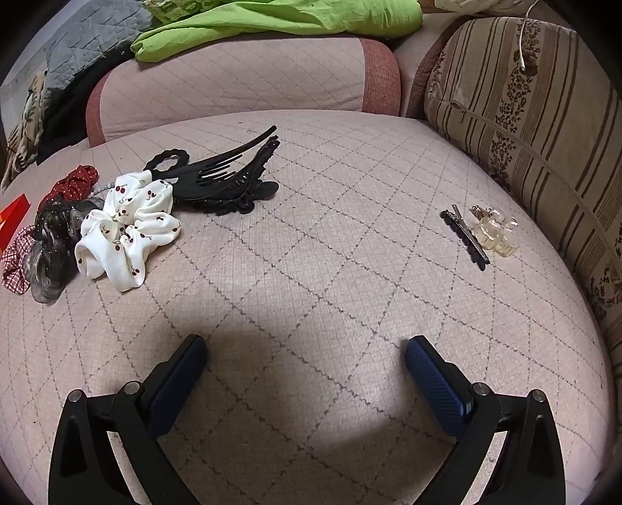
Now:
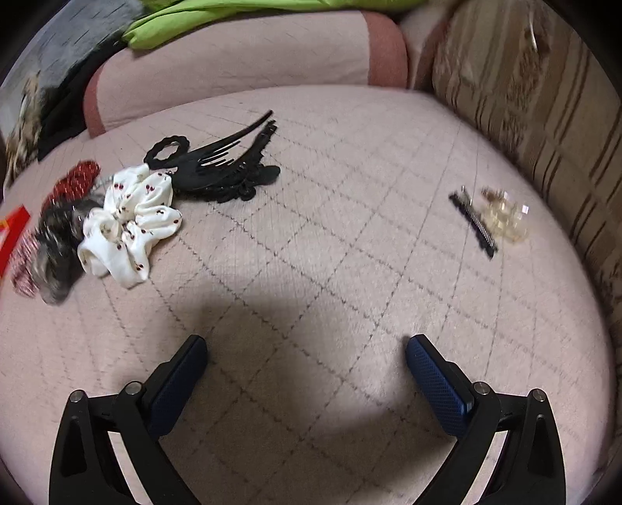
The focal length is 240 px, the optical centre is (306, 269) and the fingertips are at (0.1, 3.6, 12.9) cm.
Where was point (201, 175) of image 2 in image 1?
[202, 185]
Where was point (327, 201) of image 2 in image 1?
[324, 217]
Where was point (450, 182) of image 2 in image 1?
[442, 201]
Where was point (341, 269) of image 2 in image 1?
[338, 280]
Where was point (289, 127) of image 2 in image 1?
[286, 148]
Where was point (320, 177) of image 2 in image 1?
[317, 194]
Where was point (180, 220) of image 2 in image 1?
[178, 228]
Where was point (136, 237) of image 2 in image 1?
[134, 241]
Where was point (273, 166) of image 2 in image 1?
[272, 182]
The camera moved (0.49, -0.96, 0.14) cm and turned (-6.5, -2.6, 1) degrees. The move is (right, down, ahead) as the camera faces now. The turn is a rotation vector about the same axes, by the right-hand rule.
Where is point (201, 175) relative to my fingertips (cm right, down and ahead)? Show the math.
Match in image 1: (202, 185)
Lens distortion: too large to triangulate
Depth ≈ 15.7 cm
Right of the camera ≈ -7.8 cm
Down from the camera ≈ -7.1 cm
Offset = (right, down, depth) - fingertips = (-7.8, -7.1, 15.7) - (0.1, 3.6, 12.9) = (-7.9, -10.7, 2.8) cm
Would the fingertips close on that exact spot? no
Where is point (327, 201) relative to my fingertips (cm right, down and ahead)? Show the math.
Match in image 1: (324, 217)
Lens distortion: small
Corrected for the turn = (324, 217) rotated by (6.5, 2.6, -1) degrees = (335, 187)
Parallax in y = 187 - 201 = -14 px
Pixels from centre = 187 - 269 = -82 px
Depth = (focal length × move down - pixels from centre × move ahead) / parallax = (240 × (-0.96) - (-82) × 0.14) / (-14) = (-230.4 - (-11.48)) / (-14) = -218.92 / (-14) = 15.6 cm
Right of the camera ≈ 1.4 cm
Down from the camera ≈ -4.6 cm
Offset = (right, down, depth) - fingertips = (1.4, -4.6, 15.6) - (0.1, 3.6, 12.9) = (1.3, -8.2, 2.7) cm
Would the fingertips close on that exact spot? no
